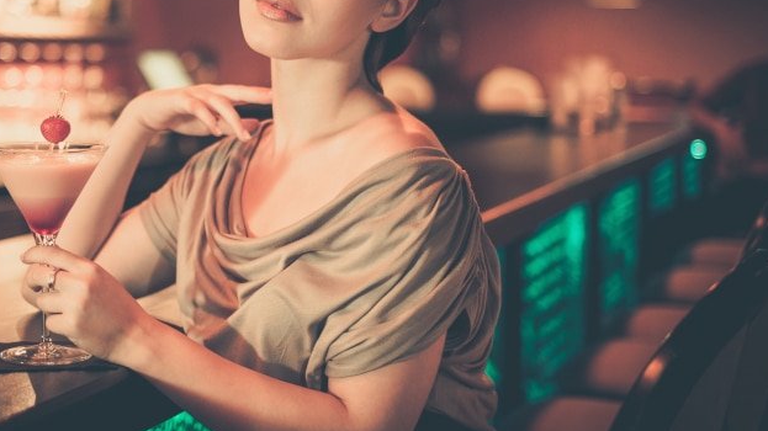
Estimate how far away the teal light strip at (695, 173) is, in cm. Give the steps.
Edges: (694, 140), (692, 199)
Physical size: about 34.7 cm
Size in the image = sqrt((694 - 692)^2 + (199 - 140)^2) = 59 px
Focal length: about 1070 px
Distance = focal length * physical size / size in the image = 1070 * 34.7 / 59 = 629.3 cm
